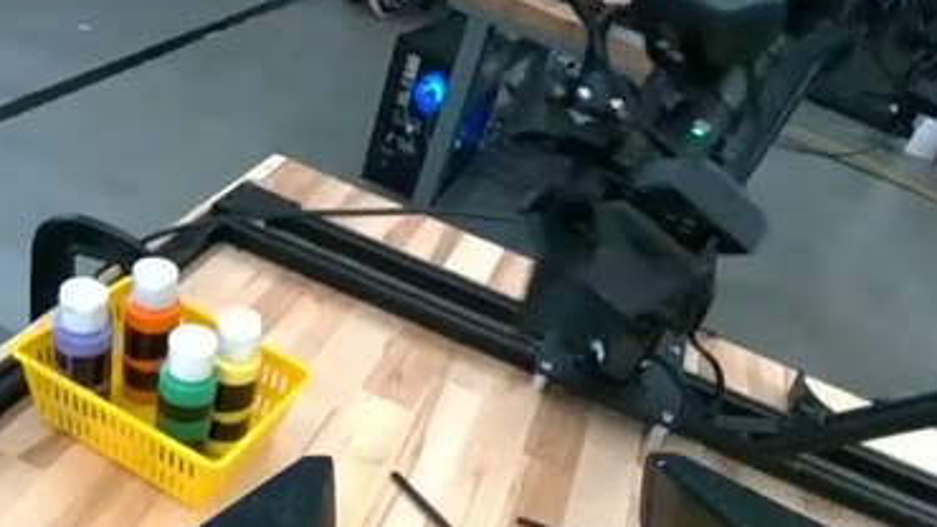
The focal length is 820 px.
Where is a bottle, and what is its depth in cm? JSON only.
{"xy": [82, 330], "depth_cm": 47.6}
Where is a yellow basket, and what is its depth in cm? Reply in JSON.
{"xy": [196, 475], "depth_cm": 47.4}
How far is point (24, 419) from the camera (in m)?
0.522
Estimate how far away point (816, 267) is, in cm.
318.6
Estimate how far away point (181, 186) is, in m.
2.446
